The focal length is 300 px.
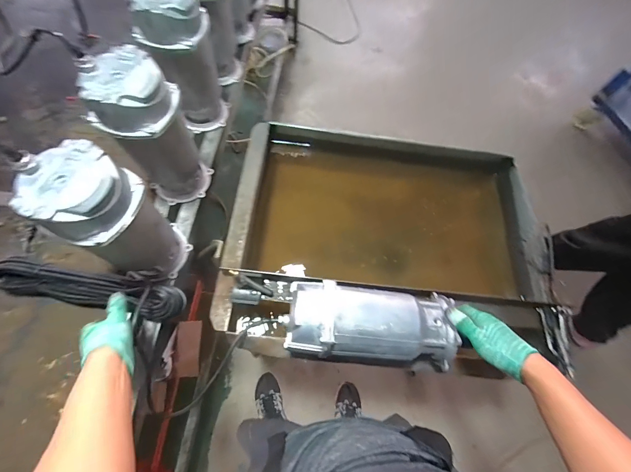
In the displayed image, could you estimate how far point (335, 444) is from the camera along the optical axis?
403 mm

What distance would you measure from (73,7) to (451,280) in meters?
1.50

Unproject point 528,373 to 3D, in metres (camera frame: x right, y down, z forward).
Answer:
(0.308, 0.200, 0.436)

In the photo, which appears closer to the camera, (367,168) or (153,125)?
(153,125)

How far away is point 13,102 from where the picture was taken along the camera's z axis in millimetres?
788

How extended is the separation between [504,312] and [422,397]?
92.7cm

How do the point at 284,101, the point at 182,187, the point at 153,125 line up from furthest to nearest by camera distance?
the point at 284,101, the point at 182,187, the point at 153,125

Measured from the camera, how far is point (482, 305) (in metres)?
0.67

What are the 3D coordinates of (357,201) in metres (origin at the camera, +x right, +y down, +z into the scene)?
(0.142, -0.116, 1.021)

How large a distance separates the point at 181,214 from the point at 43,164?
0.31m

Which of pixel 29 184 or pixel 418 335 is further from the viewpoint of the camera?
pixel 418 335

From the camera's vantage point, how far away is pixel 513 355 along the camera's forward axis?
1.467ft

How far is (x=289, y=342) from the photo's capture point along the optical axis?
1.699 feet

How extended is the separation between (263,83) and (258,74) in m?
0.11

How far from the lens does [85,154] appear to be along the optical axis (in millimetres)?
399

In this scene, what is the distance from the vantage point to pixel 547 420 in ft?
1.37

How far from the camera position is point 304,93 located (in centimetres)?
211.3

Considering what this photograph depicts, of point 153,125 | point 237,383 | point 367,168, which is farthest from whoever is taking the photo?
point 237,383

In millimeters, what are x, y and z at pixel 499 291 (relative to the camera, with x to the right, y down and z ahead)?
(509, 154, 834)

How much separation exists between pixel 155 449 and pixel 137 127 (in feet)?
3.82

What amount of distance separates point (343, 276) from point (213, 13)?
2.419ft

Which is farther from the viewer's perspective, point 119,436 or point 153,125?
point 153,125

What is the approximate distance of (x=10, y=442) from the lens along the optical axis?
0.51 metres
